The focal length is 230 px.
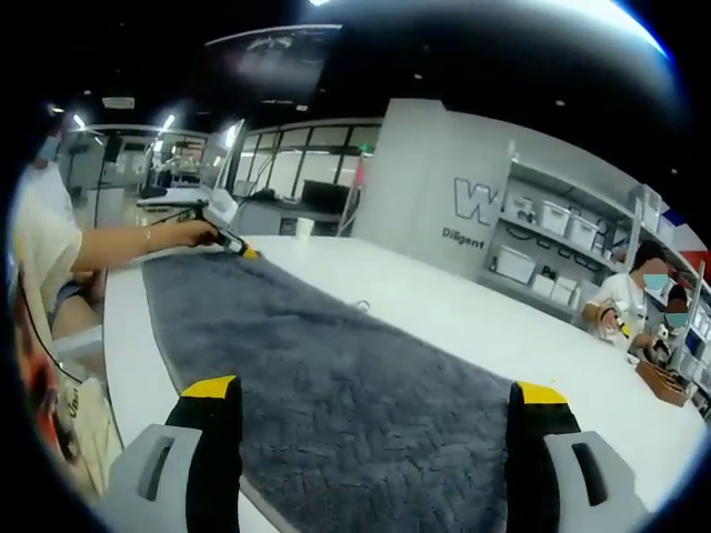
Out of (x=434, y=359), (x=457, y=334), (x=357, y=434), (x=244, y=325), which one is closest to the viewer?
(x=357, y=434)

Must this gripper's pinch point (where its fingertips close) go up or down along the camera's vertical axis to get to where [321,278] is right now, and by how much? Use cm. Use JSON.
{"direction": "up", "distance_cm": 5.3}

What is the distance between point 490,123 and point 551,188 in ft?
3.629

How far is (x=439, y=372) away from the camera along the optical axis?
11.51 inches

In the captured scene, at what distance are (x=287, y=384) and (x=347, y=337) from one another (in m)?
0.131

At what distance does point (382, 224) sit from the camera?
2902 mm

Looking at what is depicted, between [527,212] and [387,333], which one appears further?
[527,212]

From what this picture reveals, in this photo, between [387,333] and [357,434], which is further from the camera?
[387,333]

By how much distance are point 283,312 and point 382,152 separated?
9.617 ft

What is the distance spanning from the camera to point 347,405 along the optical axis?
8.04 inches

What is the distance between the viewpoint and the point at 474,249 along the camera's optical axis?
98.33 inches

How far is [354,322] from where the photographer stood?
1.222 ft

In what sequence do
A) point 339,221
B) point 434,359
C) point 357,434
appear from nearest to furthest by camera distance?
point 357,434
point 434,359
point 339,221

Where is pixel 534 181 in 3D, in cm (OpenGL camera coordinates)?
(176.1, 101.0, -186.3)

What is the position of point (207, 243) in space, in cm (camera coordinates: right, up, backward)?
(-38.4, 8.0, -46.0)

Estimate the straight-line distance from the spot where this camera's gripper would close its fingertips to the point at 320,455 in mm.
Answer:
100

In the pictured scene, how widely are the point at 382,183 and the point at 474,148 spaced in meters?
1.264

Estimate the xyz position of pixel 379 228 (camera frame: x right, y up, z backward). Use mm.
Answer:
(143, 619, -2925)

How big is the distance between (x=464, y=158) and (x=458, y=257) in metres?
1.219

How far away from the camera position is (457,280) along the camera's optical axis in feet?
3.167

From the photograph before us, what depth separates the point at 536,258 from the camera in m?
2.143

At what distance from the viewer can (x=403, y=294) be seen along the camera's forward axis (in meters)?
0.589

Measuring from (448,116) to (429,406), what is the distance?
322.5 centimetres

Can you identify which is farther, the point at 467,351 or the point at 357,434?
the point at 467,351

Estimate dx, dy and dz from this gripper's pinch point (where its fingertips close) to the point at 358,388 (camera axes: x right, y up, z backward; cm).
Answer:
(-2.2, -6.5, -10.6)

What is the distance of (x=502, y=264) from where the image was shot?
203.7 centimetres

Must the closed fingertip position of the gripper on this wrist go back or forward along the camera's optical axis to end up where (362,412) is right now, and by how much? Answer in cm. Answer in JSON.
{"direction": "forward", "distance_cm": 7.3}
